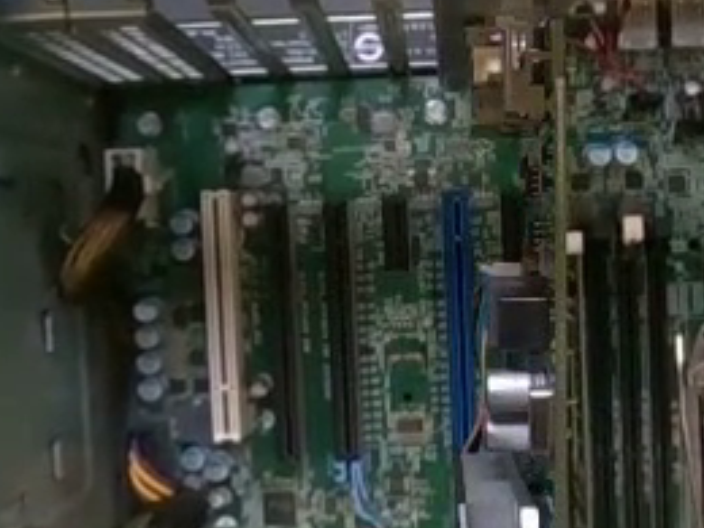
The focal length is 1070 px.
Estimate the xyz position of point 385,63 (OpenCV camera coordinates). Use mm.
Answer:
(12, -65, 352)

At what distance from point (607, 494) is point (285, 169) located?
159 millimetres

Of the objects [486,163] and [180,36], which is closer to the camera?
[180,36]

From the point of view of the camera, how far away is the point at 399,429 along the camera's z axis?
14.70 inches

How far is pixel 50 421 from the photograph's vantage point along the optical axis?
32.3 centimetres

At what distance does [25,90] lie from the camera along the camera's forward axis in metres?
0.316

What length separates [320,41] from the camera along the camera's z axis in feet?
1.037

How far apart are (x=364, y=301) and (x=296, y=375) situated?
0.035 m

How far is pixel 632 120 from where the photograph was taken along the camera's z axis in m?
0.364

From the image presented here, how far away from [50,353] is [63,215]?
0.045 meters

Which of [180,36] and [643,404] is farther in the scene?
[643,404]

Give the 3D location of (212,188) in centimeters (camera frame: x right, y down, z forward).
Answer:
(-4.8, -2.6, 37.6)

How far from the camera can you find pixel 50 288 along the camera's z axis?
0.328 metres

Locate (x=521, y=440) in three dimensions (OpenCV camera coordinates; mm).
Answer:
(26, 27, 164)

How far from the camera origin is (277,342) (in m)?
0.374

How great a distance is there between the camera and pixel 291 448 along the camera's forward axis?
0.375 meters

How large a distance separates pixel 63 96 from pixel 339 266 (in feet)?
0.346

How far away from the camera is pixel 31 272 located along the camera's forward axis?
1.033 feet

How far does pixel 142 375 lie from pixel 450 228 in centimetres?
11.8

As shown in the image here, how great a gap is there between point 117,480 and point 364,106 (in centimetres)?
15.4

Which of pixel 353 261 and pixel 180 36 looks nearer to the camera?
pixel 180 36
